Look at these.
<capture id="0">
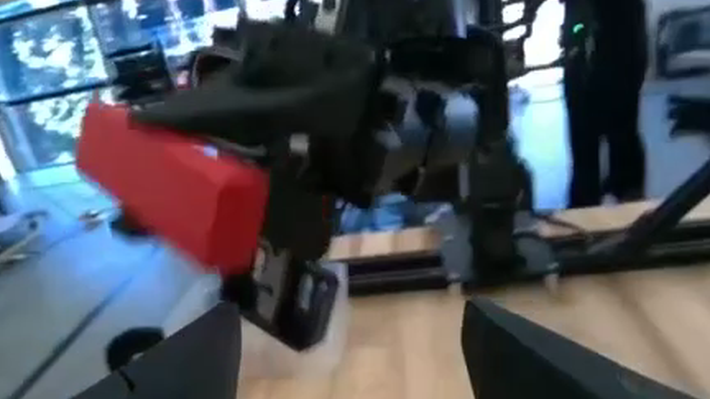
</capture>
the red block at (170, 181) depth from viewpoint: 13.6 centimetres.
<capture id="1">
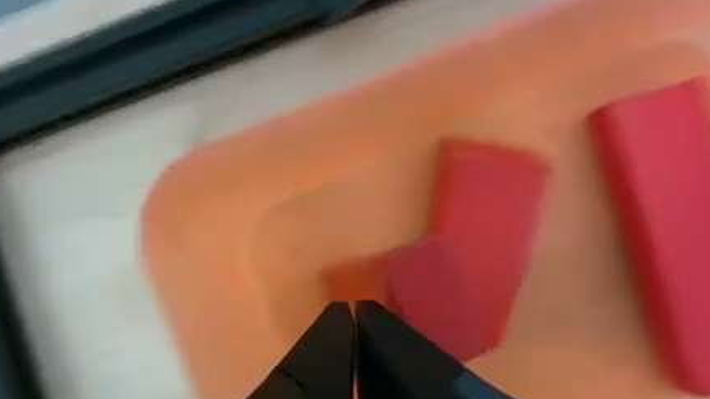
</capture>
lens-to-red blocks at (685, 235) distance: 16.4 centimetres.
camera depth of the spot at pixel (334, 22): 17.6 centimetres.
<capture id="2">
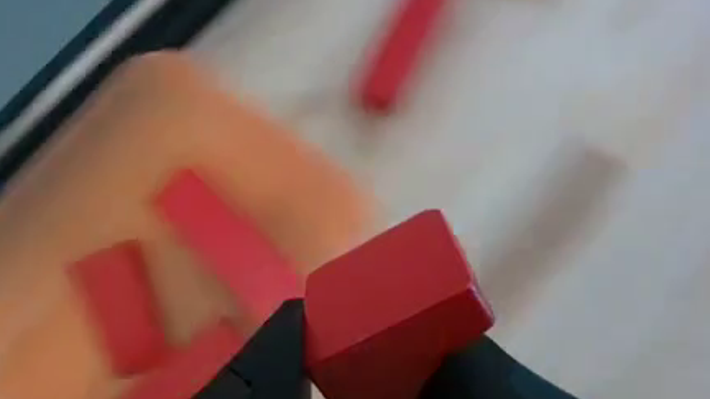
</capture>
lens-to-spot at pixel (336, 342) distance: 8.6 centimetres.
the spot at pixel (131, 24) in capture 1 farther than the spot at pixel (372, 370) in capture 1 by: 8.4 centimetres.
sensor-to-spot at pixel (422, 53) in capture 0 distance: 28.0 centimetres.
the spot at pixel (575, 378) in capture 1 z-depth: 17.5 centimetres.
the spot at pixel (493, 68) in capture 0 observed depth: 32.6 centimetres.
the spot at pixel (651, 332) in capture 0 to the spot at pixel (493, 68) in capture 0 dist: 35.0 centimetres.
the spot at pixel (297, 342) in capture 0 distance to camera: 22.7 centimetres.
